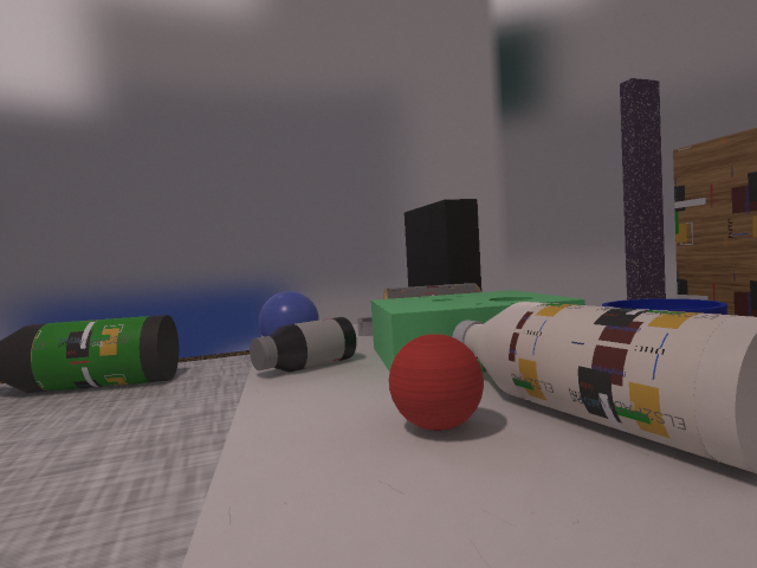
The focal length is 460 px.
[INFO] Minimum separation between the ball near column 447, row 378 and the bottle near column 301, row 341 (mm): 158
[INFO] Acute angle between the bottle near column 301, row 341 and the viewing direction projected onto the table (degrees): 49
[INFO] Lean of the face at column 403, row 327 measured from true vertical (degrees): 0
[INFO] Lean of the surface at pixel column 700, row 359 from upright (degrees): 33
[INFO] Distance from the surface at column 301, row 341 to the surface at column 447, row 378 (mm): 212
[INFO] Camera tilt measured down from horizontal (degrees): 3
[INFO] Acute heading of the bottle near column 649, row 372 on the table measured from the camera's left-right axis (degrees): 62
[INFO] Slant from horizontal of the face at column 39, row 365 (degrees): 87
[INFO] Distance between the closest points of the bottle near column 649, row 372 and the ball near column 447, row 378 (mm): 24
